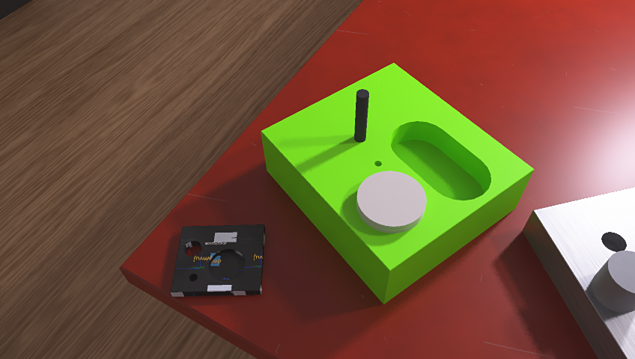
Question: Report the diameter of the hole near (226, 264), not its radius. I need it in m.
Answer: 0.03

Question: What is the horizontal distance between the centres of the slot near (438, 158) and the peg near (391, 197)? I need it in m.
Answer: 0.07

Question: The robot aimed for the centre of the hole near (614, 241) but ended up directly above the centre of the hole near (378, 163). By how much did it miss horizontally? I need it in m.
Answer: 0.20

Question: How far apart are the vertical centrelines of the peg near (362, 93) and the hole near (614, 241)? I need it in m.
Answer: 0.22

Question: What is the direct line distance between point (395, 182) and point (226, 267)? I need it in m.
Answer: 0.16

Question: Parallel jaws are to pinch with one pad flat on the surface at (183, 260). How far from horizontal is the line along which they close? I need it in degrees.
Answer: 90

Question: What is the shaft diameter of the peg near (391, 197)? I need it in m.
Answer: 0.05

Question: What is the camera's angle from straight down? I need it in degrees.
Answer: 39

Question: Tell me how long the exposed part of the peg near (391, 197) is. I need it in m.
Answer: 0.01

